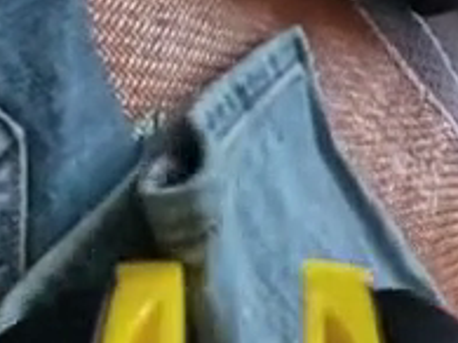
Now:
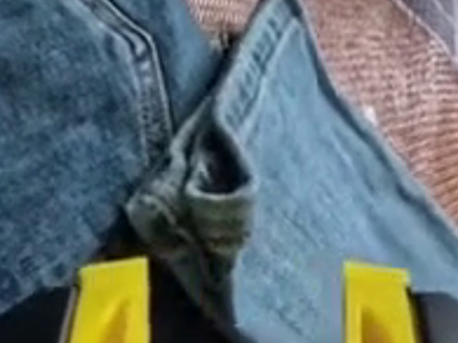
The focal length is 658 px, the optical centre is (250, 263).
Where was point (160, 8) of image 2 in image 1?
[49, 85]
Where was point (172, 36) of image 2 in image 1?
[58, 128]
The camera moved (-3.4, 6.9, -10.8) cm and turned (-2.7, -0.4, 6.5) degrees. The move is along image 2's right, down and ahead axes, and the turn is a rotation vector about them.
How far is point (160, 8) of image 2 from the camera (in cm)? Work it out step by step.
Match in image 1: (49, 85)
Lens distortion: too large to triangulate
Depth ≈ 34.9 cm
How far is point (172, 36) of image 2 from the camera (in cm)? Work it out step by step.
Match in image 1: (58, 128)
Lens distortion: too large to triangulate
Depth ≈ 34.8 cm
